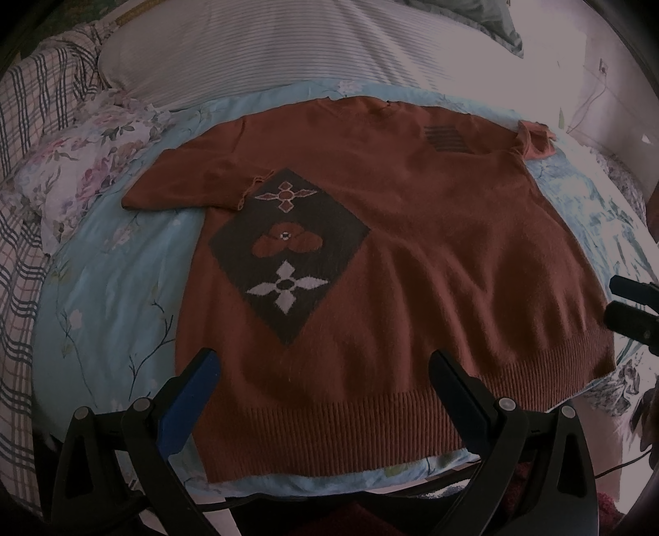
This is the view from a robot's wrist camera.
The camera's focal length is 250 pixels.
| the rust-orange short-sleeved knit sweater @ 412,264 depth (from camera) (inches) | 9.0 |
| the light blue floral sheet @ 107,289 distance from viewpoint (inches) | 9.2 |
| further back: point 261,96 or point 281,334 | point 261,96 |
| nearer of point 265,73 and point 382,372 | point 382,372 |
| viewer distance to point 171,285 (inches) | 9.2 |
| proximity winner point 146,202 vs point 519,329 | point 519,329 |
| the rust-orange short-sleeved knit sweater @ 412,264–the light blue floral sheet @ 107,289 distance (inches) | 14.0 |
